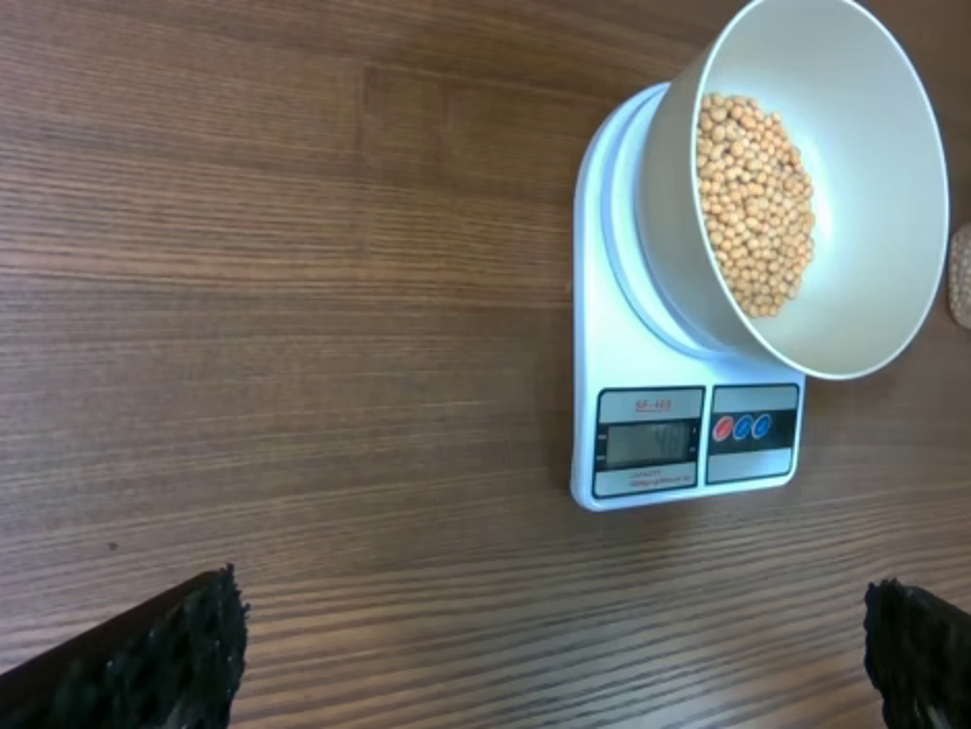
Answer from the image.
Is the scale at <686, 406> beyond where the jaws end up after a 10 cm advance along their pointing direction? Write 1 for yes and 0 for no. 1
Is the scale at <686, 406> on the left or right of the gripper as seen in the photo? The scale at <686, 406> is positioned to the gripper's right.
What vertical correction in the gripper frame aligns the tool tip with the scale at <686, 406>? The gripper's vertical error to the scale at <686, 406>, expressed in its own frame, is 9.7 cm down.
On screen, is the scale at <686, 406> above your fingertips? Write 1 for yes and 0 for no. 1.
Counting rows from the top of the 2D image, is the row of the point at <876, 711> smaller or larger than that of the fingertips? The row number is larger for the point at <876, 711>.
